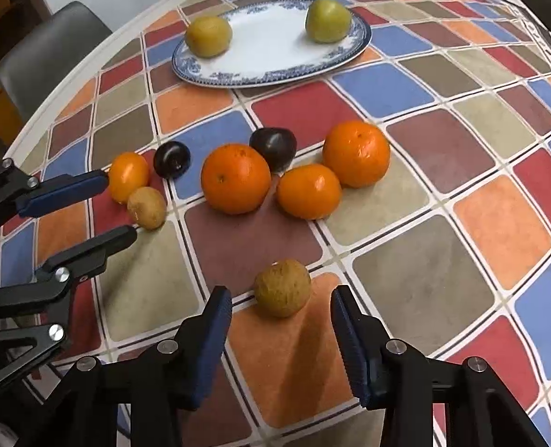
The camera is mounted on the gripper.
- the spot at pixel (378, 103) camera distance: 20 centimetres
- the spot at pixel (140, 378) depth (from camera): 6 centimetres
- the spot at pixel (411, 438) observed depth: 4 centimetres
- 3D distance between the spot at pixel (301, 21) and the spot at pixel (378, 103): 18 centimetres
- point-to-point distance the spot at pixel (140, 378)–the spot at pixel (461, 28): 47 centimetres
